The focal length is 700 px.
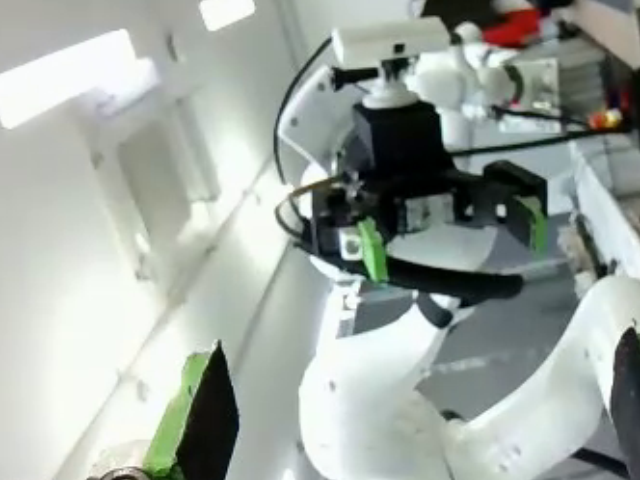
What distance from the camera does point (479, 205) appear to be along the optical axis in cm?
44.7

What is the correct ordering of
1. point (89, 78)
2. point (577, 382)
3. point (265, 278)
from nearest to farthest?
point (577, 382) → point (89, 78) → point (265, 278)

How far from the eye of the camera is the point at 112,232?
2.573 meters

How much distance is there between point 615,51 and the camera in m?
1.786

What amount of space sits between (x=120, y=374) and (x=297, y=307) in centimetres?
178.1

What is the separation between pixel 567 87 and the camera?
2019 millimetres

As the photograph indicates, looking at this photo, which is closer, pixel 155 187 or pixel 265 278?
pixel 155 187

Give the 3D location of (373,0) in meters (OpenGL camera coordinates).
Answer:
(0.413, 1.900, -5.406)

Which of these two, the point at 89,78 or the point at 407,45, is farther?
the point at 89,78

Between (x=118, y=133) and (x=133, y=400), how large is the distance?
3.480ft

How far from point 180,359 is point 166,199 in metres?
0.701

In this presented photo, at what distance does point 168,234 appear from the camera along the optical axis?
2.996 meters

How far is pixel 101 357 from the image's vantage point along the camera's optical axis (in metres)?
2.341

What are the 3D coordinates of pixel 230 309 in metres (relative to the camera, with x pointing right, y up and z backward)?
(-0.432, -0.337, -3.386)

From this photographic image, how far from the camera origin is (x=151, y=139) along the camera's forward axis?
9.913ft

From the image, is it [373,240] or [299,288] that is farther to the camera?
[299,288]

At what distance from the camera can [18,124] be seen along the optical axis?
215.6cm

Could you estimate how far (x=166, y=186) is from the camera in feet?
10.025

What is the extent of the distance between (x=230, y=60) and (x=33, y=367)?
8.496 ft

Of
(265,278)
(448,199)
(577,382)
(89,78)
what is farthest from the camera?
(265,278)

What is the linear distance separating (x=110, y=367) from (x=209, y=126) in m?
1.636

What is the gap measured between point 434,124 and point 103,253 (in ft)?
7.205

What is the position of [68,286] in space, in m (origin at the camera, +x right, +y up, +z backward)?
(-0.833, -0.164, -2.248)
